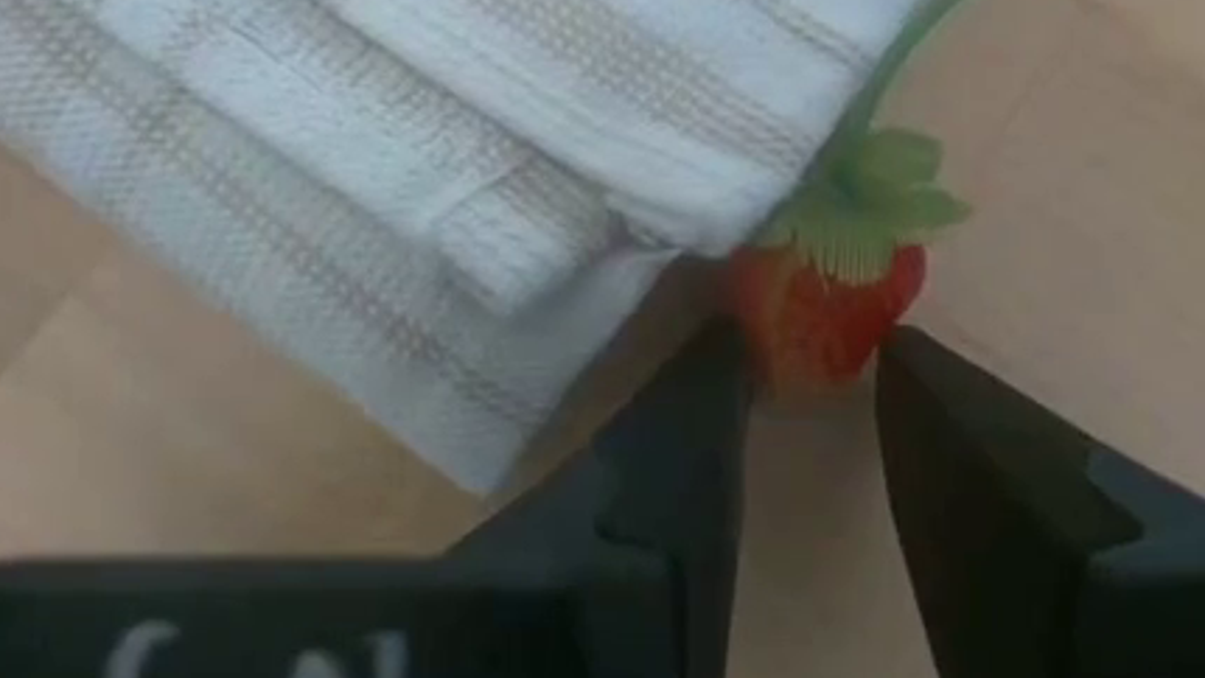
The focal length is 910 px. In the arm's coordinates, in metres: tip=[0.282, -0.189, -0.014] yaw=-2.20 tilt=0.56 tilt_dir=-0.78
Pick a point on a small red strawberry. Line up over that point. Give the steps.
Small red strawberry: pixel (814, 303)
Spot straight below the gripper: (802, 386)
Offset right in the picture ≈ 0.001 m
Offset up in the picture ≈ 0.009 m
Picture right, in the arm's axes = (cos(yaw), sin(yaw)) = (cos(-2.20), sin(-2.20)) = (-0.589, -0.808)
Picture up, in the arm's axes = (-sin(yaw), cos(yaw)) = (0.808, -0.589)
Move = offset right × picture right + offset up × picture up = 0.001 × (-0.589, -0.808) + 0.009 × (0.808, -0.589) = (0.007, -0.006) m
Goal = tip + move = (0.282, -0.189) + (0.007, -0.006) = (0.289, -0.195) m
Distance to move = √(0.007² + (-0.006)²) = 0.009 m
Lined up before moving (within 0.02 m)? 0.009 < 0.02, so yes
